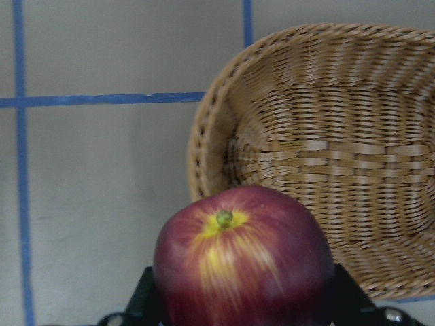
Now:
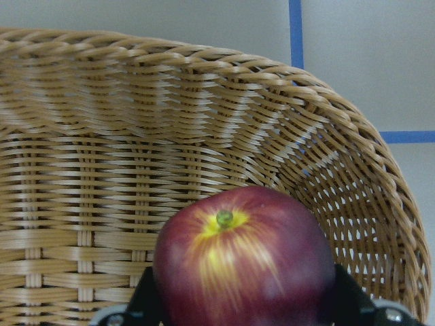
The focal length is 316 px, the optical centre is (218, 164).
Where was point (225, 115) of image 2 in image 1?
[420, 71]
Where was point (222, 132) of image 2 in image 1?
[411, 82]
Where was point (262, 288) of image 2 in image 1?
moved
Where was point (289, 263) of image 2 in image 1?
moved
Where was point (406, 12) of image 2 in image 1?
out of view
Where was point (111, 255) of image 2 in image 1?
[345, 156]
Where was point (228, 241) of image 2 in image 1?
moved
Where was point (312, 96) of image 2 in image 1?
out of view
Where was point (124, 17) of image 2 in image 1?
[340, 13]
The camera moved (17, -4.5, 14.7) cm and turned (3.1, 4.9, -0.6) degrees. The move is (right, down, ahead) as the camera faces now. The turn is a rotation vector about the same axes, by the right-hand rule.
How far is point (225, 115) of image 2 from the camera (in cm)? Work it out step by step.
Match in image 1: (420, 71)
Lens distortion: small
Corrected for the turn = (420, 71) rotated by (-3.1, -4.9, 0.6) degrees = (382, 95)
Disparity in x = 382 - 225 = 157 px
Pixels from centre = 382 - 218 = 164 px
Depth = (focal length × move right - pixels from centre × move ahead) / disparity = (316 × 17 - 164 × 14.7) / 157 = (5372 - 2410.8) / 157 = 2961.2 / 157 = 18.9 cm
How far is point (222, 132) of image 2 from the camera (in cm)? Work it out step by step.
Match in image 1: (411, 82)
Lens distortion: small
Corrected for the turn = (411, 82) rotated by (-3.1, -4.9, 0.6) degrees = (374, 105)
Disparity in x = 374 - 222 = 152 px
Pixels from centre = 374 - 218 = 156 px
Depth = (focal length × move right - pixels from centre × move ahead) / disparity = (316 × 17 - 156 × 14.7) / 152 = (5372 - 2293.2) / 152 = 3078.8 / 152 = 20.3 cm
